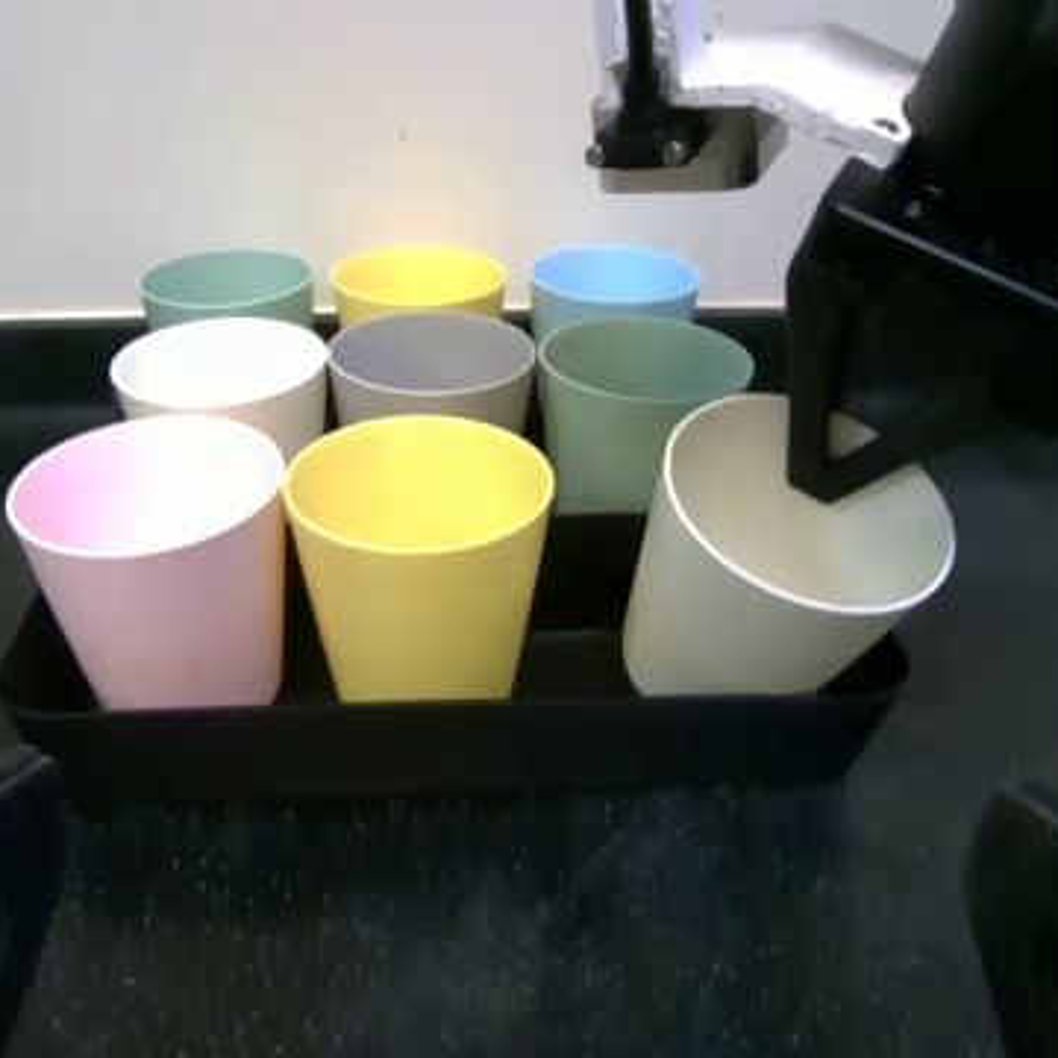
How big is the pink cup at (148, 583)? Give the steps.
Physical span ≈ 8.5 cm
Edges: (142, 422), (154, 707)
Apparent span = √((154 - 142)² + (707 - 422)²) = 285 px
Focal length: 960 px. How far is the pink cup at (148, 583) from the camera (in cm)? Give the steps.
Distance from the camera = focal length · physical span / apparent span = 960 · 8.5 / 285 = 28.6 cm
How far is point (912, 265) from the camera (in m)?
0.188
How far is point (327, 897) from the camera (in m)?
0.254
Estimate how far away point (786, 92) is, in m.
0.206
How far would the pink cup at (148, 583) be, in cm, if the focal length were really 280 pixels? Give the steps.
Distance from the camera = focal length · physical span / apparent span = 280 · 8.5 / 285 = 8.4 cm
